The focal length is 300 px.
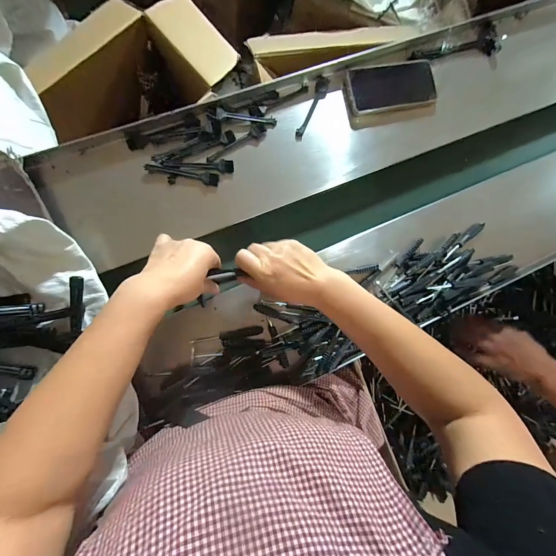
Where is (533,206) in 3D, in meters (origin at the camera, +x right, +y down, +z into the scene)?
(0.665, -0.186, 0.773)

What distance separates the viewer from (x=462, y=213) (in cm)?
98.1

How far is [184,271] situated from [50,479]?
8.51 inches

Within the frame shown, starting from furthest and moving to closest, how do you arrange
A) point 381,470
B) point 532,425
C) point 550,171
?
point 550,171 → point 532,425 → point 381,470

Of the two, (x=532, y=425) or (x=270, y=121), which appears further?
(x=532, y=425)

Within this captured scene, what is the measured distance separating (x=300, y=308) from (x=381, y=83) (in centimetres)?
42.5

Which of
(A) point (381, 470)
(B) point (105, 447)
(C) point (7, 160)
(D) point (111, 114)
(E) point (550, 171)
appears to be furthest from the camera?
(D) point (111, 114)

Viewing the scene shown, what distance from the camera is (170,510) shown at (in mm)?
195

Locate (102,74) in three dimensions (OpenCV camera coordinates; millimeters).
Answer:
(-446, -516, 753)

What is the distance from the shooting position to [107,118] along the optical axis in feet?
2.685

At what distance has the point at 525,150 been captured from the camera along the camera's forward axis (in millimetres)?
658

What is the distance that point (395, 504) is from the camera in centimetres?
21.4

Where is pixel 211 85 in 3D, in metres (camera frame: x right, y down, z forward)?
(-0.170, -0.488, 0.753)

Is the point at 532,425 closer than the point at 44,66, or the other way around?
the point at 532,425

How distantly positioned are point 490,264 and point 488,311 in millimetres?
207

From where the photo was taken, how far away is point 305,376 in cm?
46.5

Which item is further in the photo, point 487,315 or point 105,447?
point 487,315

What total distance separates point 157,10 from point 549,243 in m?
1.127

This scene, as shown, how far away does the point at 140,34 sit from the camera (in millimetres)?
778

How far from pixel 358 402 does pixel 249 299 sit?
254 mm

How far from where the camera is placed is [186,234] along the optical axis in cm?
49.0

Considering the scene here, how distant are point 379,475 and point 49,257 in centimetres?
46.4

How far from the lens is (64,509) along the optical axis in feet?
0.822
